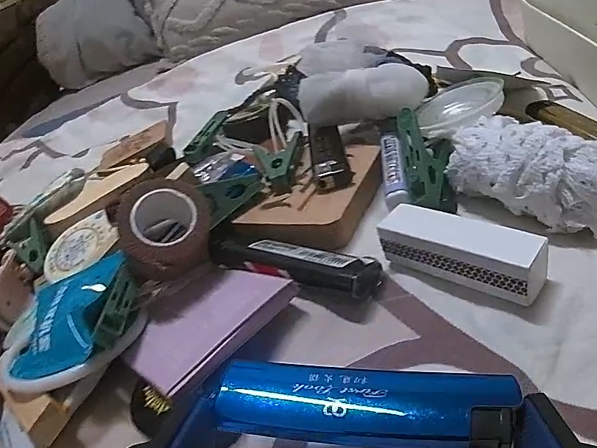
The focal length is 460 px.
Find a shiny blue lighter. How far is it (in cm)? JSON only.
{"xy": [322, 404], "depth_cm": 11.0}
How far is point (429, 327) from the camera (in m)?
0.161
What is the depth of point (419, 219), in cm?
17.5
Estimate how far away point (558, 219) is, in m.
0.169
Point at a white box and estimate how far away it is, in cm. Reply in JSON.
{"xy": [502, 261], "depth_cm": 14.9}
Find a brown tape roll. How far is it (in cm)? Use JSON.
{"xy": [163, 219], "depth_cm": 18.2}
